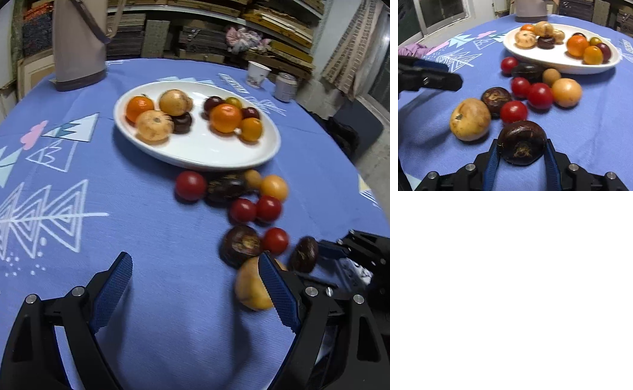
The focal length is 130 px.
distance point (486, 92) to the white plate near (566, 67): 4.4 inches.
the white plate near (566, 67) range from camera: 6.6 inches.
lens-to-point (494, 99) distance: 6.0 inches.
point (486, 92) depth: 6.4 inches.
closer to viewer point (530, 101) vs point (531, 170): Point (531, 170).
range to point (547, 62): 6.8 inches.
